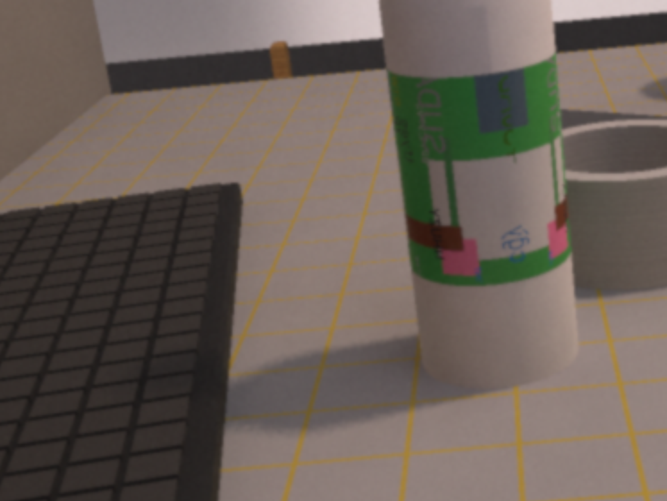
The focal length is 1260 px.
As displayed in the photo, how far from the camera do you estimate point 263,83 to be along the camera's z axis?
3.352ft

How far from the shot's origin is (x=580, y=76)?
91.0cm

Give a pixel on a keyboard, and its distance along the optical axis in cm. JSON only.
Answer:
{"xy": [27, 426], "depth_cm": 44.2}

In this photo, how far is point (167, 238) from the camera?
0.615 meters

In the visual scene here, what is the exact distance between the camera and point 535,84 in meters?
0.423

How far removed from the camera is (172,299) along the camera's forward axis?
21.18 inches

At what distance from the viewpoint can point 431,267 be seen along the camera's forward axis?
449 mm

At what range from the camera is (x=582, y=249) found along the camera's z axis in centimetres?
52.1

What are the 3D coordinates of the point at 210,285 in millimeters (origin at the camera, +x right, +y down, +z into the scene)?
(-52, 15, 555)

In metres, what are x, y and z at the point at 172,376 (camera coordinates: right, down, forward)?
(-0.056, 0.045, 0.463)

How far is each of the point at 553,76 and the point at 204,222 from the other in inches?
9.74

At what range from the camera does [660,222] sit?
50.7 centimetres
